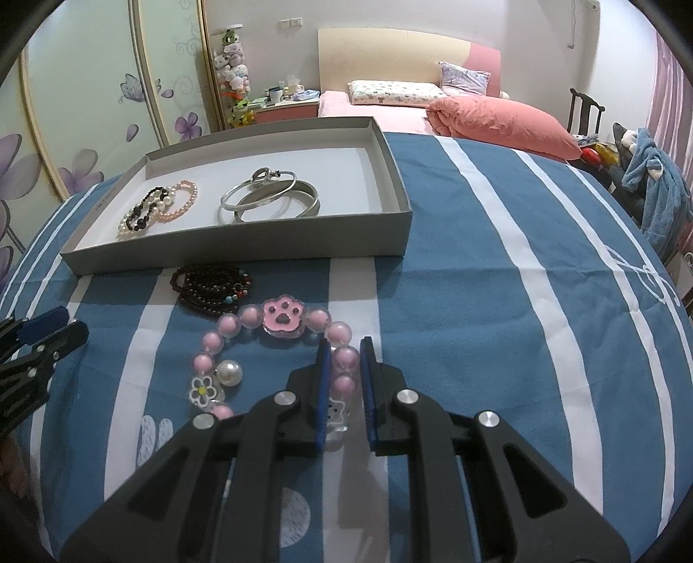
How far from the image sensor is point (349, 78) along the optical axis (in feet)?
5.133

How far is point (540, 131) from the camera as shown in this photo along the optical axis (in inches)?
30.62

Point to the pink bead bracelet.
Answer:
(276, 346)

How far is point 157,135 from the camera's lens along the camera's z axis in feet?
3.512

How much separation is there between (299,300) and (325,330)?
2.9 centimetres

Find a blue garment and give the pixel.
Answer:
[658,190]

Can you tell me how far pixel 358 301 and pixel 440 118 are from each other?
4.372ft

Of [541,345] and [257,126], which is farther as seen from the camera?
[257,126]

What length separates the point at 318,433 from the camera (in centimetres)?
6.5

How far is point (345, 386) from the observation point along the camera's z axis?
11.2cm

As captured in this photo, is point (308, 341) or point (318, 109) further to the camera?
point (318, 109)

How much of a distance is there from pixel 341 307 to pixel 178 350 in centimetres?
9.9

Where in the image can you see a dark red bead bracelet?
(212, 288)

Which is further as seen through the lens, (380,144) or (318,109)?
(318,109)

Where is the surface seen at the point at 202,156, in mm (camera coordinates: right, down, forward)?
(-186, -163, 281)

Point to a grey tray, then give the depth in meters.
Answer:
(243,253), 0.158 meters

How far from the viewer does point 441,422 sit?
0.207 feet

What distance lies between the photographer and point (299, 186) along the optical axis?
0.697 ft

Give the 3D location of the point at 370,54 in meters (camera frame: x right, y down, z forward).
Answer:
(0.180, -1.674, 1.413)

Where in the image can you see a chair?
[584, 112]

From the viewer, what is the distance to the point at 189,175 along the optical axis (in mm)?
265

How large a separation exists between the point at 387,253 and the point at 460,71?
7.053 feet
